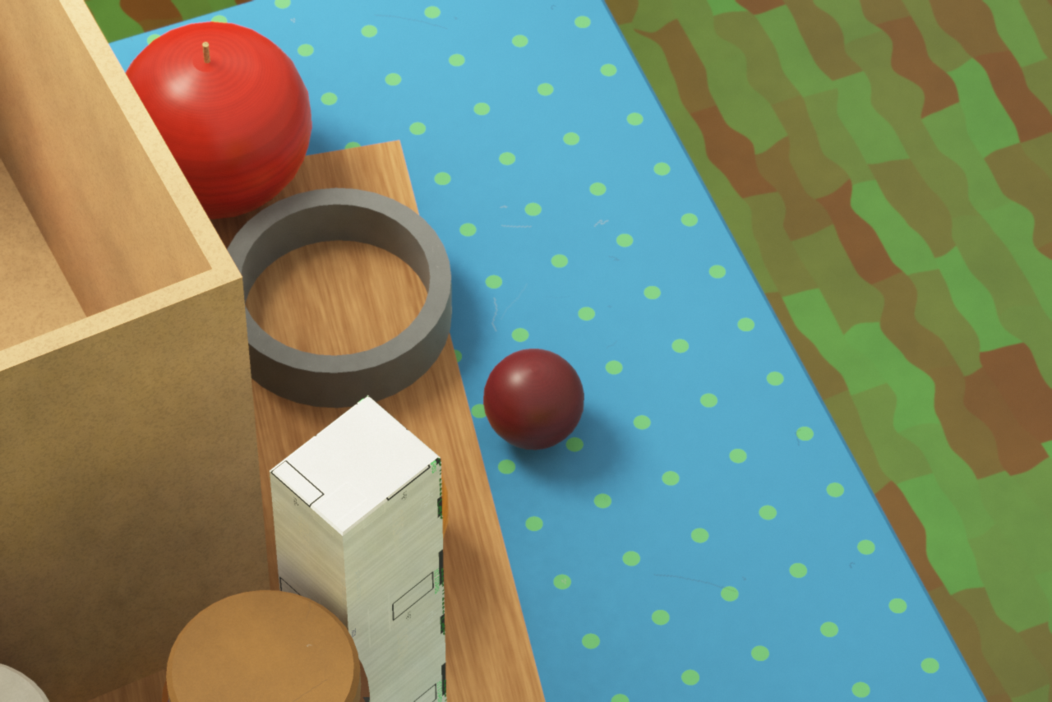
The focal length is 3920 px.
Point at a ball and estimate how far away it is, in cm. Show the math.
Location: (533, 399)
Edges: (533, 348), (533, 449)
Span in the image = 449 − 348 = 101 px
True span ≈ 3.9 cm
Depth = focal length × true span ÷ span in the image = 3920 × 3.9 ÷ 101 = 151.4 cm
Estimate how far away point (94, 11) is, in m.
2.552
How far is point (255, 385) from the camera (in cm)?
156.9
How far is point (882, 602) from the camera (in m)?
1.510
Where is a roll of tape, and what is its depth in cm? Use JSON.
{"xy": [358, 225], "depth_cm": 160.3}
